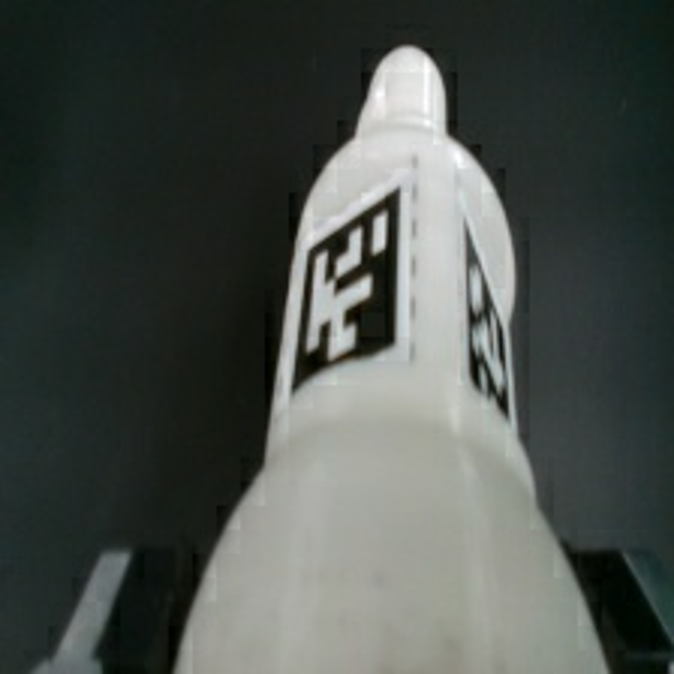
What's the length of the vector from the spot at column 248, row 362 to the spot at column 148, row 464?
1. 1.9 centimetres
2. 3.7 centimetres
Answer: 2
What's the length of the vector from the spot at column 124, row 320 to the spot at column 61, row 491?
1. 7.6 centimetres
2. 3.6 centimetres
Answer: 2
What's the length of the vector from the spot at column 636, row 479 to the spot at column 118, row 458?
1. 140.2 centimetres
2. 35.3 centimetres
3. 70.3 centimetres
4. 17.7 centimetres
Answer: 4
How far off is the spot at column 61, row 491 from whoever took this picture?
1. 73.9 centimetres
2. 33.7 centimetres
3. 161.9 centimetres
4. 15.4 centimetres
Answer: 4
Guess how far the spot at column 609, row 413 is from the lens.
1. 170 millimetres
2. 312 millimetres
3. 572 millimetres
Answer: 1
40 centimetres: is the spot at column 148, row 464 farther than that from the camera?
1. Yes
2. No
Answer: 2
